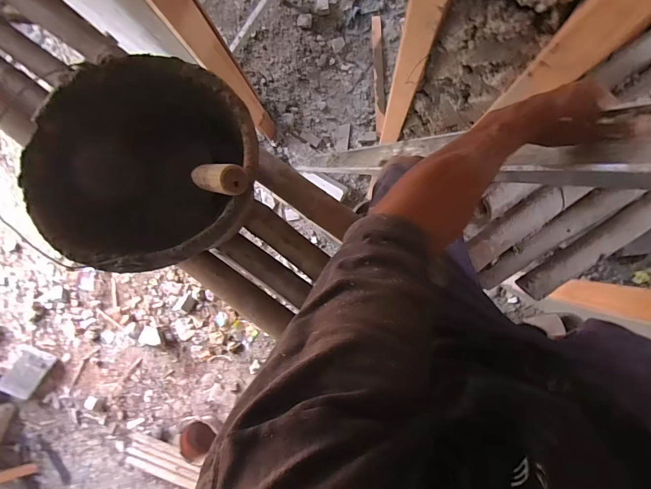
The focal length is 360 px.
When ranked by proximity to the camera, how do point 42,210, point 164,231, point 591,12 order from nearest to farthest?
point 591,12
point 42,210
point 164,231

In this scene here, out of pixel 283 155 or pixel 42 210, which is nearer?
pixel 42 210

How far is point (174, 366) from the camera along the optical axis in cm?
238.4

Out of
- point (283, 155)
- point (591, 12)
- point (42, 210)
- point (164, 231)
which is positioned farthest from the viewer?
point (283, 155)

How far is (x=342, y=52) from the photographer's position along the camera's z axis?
232.4 centimetres

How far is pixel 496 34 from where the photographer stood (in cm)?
43.7

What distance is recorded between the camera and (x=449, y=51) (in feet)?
1.685

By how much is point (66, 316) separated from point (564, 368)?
2778 millimetres

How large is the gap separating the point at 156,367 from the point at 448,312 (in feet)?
7.881

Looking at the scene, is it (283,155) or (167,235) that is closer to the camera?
(167,235)

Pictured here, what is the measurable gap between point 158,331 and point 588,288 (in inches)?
92.56

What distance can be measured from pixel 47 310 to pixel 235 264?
7.971ft

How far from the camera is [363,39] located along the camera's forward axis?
7.627 ft

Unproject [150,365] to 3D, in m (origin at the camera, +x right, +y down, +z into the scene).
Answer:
(-1.156, 0.795, 2.356)

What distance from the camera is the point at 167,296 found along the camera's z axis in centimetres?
235.9

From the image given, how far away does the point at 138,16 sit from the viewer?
128.6cm

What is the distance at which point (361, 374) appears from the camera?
18.2 cm

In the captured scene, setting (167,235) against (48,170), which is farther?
(167,235)

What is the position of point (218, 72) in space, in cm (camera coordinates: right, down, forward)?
(-43.7, -69.8, 145.4)

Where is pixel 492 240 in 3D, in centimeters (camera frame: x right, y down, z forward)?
(28.9, -0.6, 61.7)

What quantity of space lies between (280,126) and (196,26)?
113.3cm

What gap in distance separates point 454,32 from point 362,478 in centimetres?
52.6

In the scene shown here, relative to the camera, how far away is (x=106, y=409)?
237.7 centimetres
